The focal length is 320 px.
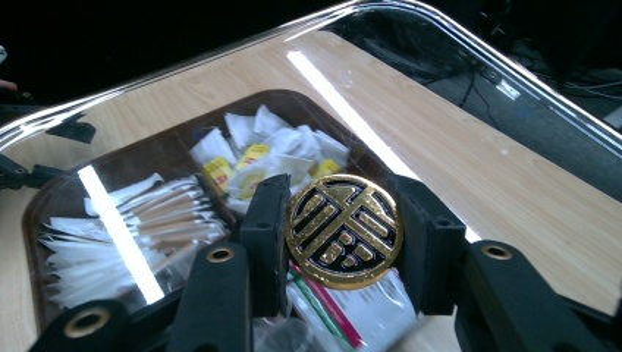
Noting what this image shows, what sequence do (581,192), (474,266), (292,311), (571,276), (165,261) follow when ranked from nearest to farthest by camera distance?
(474,266) < (292,311) < (165,261) < (571,276) < (581,192)

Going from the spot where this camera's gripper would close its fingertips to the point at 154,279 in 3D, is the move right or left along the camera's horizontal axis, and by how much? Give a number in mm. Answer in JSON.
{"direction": "left", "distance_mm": 111}

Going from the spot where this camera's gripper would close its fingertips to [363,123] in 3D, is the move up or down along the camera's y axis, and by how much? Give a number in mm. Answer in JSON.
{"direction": "up", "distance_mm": 74}

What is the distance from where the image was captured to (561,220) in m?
0.301

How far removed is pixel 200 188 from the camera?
28.1 centimetres

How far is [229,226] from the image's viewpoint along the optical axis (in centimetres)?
23.7

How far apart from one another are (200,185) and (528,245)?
30.0cm

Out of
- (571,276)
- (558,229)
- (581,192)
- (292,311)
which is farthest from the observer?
(581,192)

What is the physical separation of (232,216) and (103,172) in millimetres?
129

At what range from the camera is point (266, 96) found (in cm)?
33.1

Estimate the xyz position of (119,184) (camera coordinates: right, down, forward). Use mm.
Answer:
(-169, 6, 282)

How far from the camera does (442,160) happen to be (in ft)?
1.157

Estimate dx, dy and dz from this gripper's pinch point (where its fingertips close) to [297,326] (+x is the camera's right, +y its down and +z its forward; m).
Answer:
(-0.016, 0.080, 0.075)

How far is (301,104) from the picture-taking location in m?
0.324

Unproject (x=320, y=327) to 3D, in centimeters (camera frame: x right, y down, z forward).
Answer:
(0.7, 9.0, 19.0)

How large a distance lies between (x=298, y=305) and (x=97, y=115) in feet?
1.237

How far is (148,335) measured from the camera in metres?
0.059

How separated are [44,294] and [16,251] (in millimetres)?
126

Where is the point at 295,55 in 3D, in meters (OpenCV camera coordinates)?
(-0.022, -0.193, 0.502)

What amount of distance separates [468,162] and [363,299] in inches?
8.92

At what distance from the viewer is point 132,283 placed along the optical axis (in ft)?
0.678

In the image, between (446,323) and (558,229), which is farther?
(558,229)

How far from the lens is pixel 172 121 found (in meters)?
0.401

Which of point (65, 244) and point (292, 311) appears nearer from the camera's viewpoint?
point (292, 311)

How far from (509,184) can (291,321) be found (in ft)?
0.895

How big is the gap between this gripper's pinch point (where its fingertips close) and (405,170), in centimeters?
25.1

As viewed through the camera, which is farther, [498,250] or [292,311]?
[292,311]
